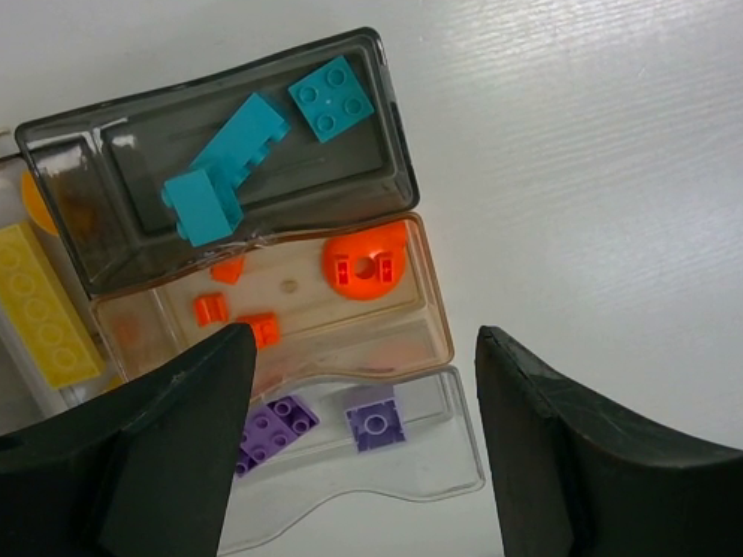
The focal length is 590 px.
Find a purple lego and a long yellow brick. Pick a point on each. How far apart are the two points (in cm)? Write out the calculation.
Purple lego: at (372, 414), depth ≈ 34.6 cm
Long yellow brick: at (11, 257), depth ≈ 31.3 cm
Gap in the image plane ≈ 21.6 cm
Depth gap = 34.6 − 31.3 = 3.3 cm
Straight-line distance = √(gap in the image plane² + depth gap²) = √(21.6² + 3.3²) = 21.9 cm
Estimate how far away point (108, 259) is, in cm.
29.0
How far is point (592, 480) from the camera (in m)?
0.07
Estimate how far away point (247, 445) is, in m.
0.35
